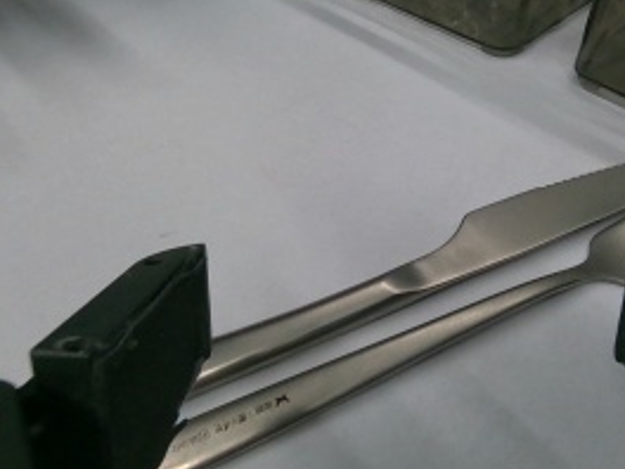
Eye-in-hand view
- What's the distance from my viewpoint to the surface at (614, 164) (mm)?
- 165 mm
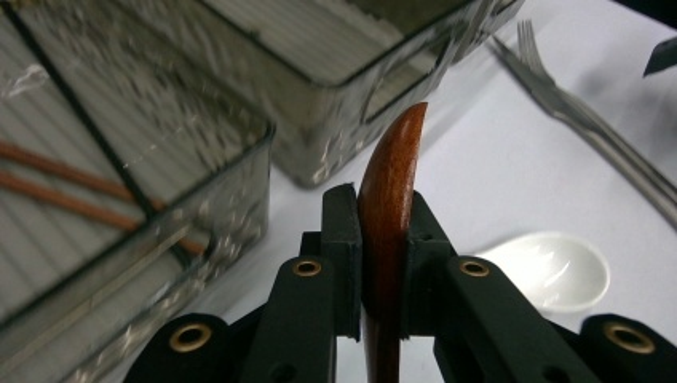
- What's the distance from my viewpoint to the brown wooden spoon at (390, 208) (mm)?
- 80 mm
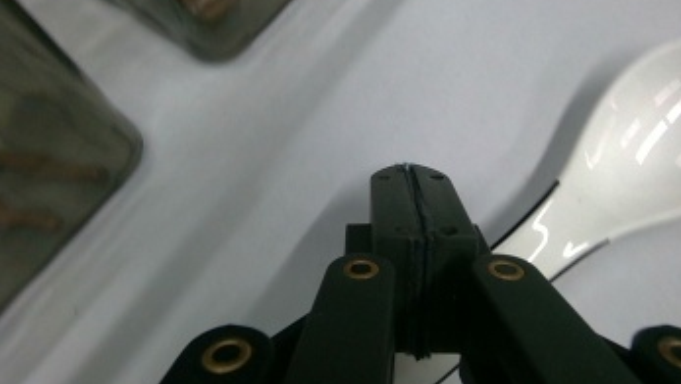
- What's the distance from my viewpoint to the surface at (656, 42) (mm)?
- 131 mm
